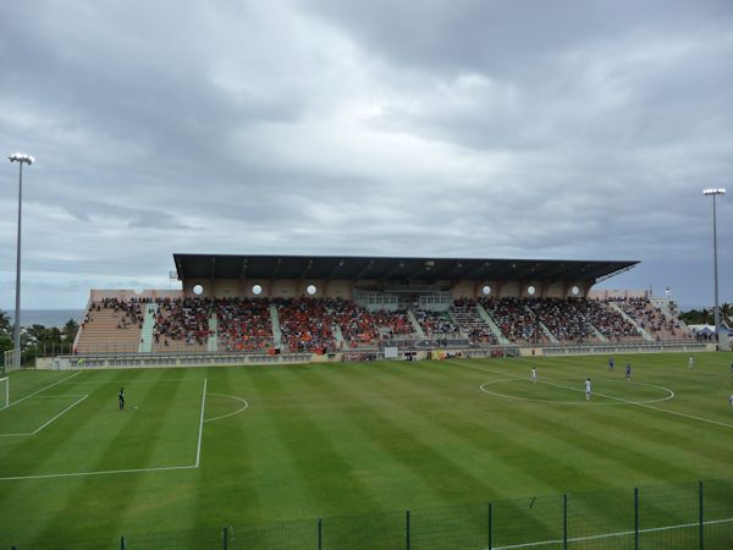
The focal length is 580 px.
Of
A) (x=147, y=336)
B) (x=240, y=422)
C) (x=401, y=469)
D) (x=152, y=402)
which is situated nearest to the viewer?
(x=401, y=469)

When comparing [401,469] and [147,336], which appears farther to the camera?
[147,336]

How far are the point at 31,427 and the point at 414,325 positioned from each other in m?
48.4

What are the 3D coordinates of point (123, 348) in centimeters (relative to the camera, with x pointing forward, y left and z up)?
(5888, 2479, -756)

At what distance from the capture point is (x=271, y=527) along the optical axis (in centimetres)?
1564

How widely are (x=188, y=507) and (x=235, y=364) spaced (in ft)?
129

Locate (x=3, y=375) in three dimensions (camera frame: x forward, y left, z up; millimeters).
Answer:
(47719, 30113, -8351)

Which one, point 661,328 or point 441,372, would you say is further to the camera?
point 661,328

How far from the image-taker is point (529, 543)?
1448 cm

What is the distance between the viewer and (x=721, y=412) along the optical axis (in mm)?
30250

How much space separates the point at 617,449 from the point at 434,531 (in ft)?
37.4

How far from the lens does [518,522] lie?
15.7m

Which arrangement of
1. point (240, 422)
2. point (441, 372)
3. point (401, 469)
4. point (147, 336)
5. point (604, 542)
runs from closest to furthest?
point (604, 542)
point (401, 469)
point (240, 422)
point (441, 372)
point (147, 336)

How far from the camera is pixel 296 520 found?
16016mm

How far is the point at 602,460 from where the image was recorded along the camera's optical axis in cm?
2142

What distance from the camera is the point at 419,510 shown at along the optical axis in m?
16.5

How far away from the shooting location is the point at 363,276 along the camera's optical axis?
73188mm

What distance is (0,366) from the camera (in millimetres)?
52219

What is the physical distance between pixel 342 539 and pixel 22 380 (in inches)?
1551

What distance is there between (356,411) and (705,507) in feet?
58.9

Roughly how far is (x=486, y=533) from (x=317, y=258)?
5119 cm

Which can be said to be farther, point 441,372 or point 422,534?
point 441,372

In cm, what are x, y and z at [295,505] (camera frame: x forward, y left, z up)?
(1709, 212, -683)
